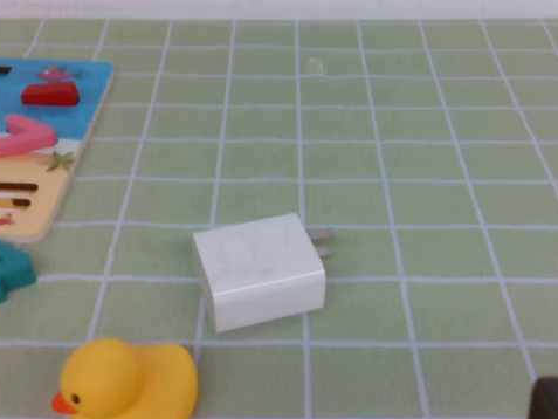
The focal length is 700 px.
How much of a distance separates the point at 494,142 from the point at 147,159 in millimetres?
227

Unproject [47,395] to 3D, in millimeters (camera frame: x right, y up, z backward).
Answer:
(-101, -81, -311)

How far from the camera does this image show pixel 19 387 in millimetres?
313

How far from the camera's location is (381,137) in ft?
1.548

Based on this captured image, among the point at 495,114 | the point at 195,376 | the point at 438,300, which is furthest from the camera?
the point at 495,114

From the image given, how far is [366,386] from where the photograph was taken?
318mm

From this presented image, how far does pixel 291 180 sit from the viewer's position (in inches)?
17.09

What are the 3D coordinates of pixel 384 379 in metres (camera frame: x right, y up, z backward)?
(0.048, -0.078, -0.321)

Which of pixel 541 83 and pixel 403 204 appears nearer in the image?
pixel 403 204

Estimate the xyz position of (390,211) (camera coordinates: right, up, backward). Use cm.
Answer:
(6.5, -0.1, -41.4)

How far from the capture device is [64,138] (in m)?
0.454

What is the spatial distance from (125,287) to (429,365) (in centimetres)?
15.7

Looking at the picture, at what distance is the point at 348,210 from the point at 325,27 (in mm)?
231

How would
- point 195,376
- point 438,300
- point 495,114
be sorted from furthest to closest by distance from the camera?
point 495,114
point 438,300
point 195,376

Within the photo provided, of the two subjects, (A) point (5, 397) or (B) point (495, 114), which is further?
(B) point (495, 114)

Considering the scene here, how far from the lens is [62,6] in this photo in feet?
1.909

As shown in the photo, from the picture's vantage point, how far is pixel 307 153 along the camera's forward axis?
0.456 metres

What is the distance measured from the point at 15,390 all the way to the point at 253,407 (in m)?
0.104

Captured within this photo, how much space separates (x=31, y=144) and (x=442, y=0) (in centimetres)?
35.5

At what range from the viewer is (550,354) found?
0.335 metres

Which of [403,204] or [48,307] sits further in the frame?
[403,204]

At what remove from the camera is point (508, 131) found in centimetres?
48.0

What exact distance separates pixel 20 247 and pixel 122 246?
0.174 feet
